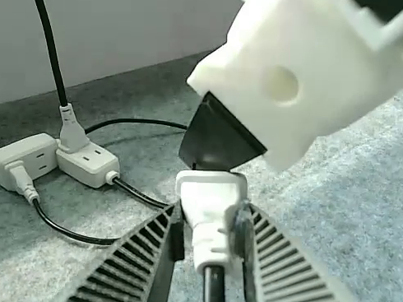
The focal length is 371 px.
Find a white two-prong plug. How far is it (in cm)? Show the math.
Location: (210, 194)
Edges: (208, 171), (227, 263)
Size in pixels = √((227 − 208)² + (263 − 171)²) = 94 px
Real size ≈ 3.2 cm
Distance = focal length × real size / size in pixels = 371 × 3.2 / 94 = 12.6 cm
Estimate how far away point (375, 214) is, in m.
0.28
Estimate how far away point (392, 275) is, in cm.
23.8
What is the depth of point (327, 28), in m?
0.08
